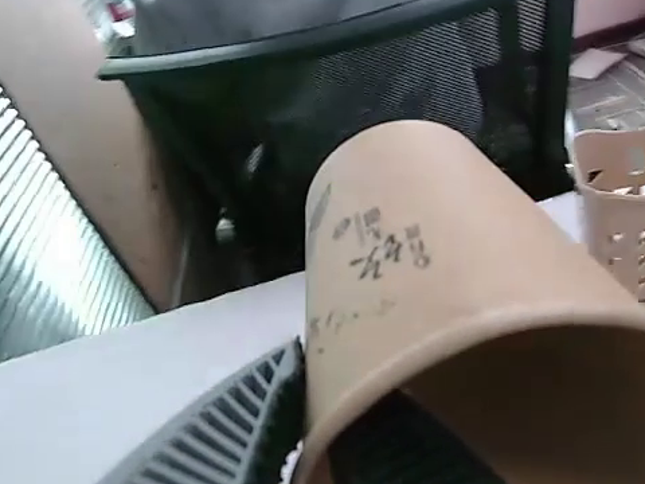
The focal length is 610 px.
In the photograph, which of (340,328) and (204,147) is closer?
(340,328)

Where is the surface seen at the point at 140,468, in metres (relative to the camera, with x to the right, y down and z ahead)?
(-0.027, 0.034, 0.092)

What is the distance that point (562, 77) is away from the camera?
25.84 inches

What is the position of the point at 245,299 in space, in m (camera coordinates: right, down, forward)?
(-0.073, 0.054, 0.578)

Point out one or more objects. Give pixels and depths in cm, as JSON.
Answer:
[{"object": "black chair", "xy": [352, 62], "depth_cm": 67.1}, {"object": "brown paper cup", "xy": [484, 317], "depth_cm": 9.2}]

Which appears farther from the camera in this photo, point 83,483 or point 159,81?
point 159,81

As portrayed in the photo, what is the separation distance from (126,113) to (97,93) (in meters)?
0.122

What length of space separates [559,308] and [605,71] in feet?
7.731

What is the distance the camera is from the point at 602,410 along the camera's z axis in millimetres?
138

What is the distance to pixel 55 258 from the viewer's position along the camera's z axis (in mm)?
1004

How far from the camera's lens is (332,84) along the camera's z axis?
0.694 m

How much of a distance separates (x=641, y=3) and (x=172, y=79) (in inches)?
83.74

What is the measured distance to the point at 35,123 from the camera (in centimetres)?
104.3

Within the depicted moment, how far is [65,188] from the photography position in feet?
3.571

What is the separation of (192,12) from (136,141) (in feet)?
2.085

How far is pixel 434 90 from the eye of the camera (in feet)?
2.279

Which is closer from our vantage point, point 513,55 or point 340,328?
point 340,328

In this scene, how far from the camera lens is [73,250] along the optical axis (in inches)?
41.63
